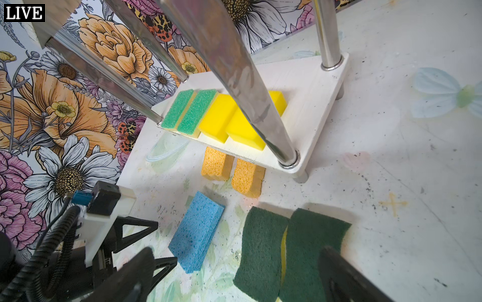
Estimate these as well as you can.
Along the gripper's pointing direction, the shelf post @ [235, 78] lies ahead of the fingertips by 3.0 inches.
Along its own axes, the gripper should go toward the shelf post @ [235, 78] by 0.0 inches right and 3.2 inches up.
